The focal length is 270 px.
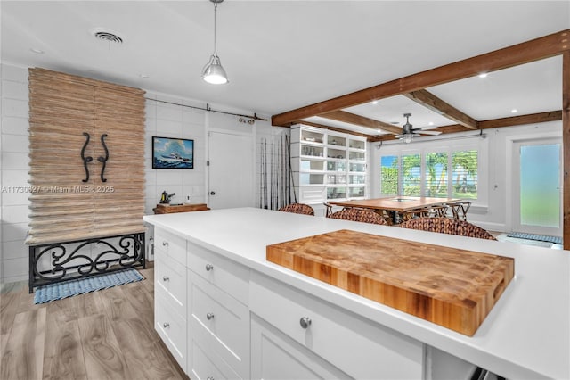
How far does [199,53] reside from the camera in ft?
9.29

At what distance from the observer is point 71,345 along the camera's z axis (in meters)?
1.97

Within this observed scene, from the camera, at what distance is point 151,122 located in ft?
13.2

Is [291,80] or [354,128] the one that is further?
[354,128]

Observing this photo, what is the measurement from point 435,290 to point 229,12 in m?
2.37

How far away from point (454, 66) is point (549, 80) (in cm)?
182

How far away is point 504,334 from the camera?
50 centimetres

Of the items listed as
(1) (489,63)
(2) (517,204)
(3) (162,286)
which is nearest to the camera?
(3) (162,286)

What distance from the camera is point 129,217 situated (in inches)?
140

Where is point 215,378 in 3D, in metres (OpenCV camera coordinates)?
(-0.33, 0.88, 1.27)

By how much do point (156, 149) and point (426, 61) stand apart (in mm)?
3731

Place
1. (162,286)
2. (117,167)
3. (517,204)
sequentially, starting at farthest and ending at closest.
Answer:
(517,204) → (117,167) → (162,286)

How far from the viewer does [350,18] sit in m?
2.25

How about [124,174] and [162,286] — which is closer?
[162,286]

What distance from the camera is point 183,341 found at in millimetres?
1563

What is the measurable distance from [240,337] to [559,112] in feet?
23.4

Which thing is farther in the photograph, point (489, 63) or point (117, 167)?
point (117, 167)

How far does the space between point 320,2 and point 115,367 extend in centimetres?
292

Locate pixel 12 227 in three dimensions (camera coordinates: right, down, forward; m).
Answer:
(-3.09, 0.43, 3.08)

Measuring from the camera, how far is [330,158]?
6.46m

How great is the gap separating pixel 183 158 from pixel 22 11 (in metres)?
2.43

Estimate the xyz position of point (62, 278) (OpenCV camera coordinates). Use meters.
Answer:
(-2.62, 1.05, 3.21)

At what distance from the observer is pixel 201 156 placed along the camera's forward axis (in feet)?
15.0
